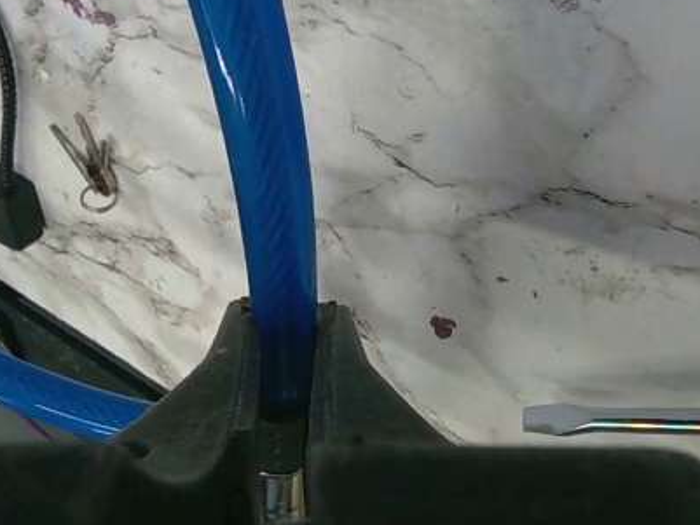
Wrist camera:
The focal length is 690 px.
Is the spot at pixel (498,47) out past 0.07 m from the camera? Yes.
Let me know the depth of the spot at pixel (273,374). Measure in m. 0.122 m.
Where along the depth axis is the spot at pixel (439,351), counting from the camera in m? 0.206 m.
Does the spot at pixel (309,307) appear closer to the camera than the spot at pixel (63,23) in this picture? Yes.
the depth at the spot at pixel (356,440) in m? 0.077 m.
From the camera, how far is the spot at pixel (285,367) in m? 0.121 m.
